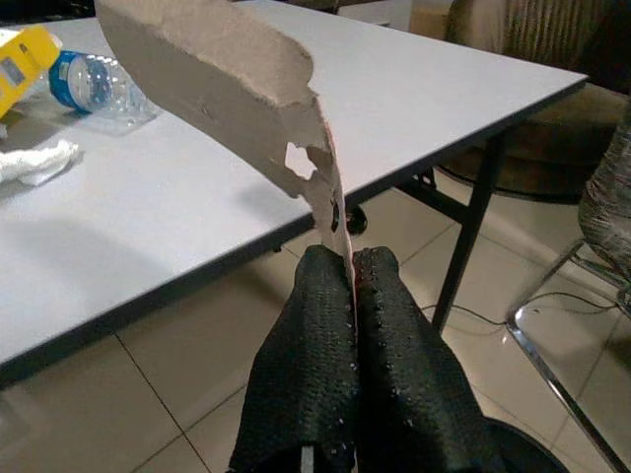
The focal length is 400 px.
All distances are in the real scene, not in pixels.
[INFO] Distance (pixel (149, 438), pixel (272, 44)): 94.4 cm
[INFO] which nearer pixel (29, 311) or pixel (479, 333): pixel (29, 311)
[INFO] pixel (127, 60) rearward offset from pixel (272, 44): 2.9 cm
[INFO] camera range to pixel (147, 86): 13.5 cm
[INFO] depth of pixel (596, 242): 77.1 cm
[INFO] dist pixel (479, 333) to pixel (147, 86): 109.1 cm
